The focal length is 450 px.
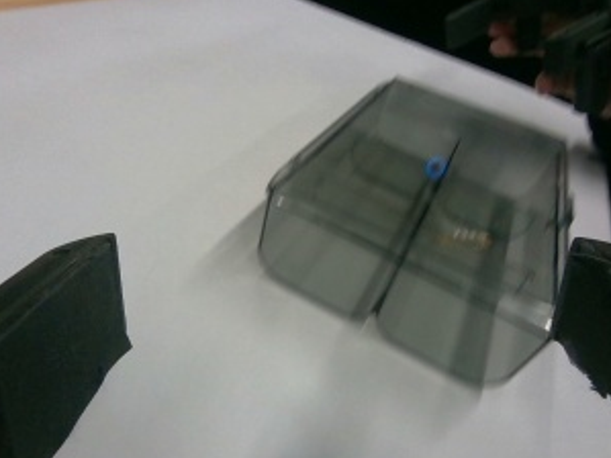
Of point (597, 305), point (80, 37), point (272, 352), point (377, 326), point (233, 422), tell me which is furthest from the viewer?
point (80, 37)

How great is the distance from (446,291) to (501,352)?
1.33 inches

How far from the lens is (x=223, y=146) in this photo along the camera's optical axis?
0.950ft

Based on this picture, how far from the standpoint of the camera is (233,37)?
442mm

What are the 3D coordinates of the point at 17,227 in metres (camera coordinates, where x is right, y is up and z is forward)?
(-0.131, 0.000, 0.198)

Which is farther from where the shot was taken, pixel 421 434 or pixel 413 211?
pixel 413 211

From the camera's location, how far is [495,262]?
259 mm

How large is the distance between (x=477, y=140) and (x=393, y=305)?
0.179m

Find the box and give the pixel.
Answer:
(415, 244)

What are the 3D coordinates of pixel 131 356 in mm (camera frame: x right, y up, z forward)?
(-66, -48, 165)

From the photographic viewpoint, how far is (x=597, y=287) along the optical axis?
0.255 feet

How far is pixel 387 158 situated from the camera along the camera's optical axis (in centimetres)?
32.2

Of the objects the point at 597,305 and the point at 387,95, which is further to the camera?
the point at 387,95

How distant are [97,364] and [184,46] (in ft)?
1.247

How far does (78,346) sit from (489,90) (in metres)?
0.527

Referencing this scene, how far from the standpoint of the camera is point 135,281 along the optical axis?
0.192m

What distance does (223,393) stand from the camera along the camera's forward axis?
0.536 ft

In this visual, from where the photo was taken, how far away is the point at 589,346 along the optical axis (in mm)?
79
